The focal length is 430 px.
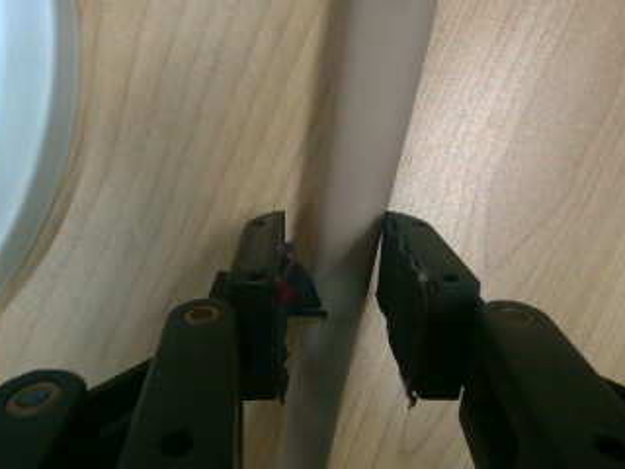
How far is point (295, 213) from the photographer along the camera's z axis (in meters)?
0.12

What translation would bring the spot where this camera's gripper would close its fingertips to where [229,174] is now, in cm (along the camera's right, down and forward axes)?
(-2.8, -1.8, 0.3)

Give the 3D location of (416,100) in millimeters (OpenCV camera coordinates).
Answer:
(29, -37, 118)

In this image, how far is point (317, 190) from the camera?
118 millimetres

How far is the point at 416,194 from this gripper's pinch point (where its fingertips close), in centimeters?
2.8

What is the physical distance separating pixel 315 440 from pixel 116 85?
104mm

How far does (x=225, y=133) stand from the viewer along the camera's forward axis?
11.5cm

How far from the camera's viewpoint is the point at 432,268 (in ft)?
0.25

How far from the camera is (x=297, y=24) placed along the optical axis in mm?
115

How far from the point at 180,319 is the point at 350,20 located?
69mm

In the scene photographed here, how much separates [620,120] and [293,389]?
0.386 ft

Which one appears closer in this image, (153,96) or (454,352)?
(454,352)

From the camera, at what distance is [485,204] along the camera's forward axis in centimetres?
12.1

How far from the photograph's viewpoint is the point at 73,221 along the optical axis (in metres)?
0.11

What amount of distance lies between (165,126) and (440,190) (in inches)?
3.06

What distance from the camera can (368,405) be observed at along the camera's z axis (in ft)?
0.40

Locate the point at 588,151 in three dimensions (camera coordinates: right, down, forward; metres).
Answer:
(0.079, -0.024, 0.123)

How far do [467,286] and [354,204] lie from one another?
0.103ft

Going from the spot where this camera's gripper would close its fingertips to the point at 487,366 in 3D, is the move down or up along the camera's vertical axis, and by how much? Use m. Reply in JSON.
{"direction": "down", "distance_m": 0.018}

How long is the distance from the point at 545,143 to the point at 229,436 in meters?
0.12

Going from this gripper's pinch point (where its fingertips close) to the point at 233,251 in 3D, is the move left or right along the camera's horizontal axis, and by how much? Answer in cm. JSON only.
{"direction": "left", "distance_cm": 2.7}

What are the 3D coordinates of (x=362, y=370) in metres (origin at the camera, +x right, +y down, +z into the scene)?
(0.014, 0.038, 0.120)

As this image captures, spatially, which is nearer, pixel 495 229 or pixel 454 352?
pixel 454 352

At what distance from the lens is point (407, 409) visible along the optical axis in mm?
122
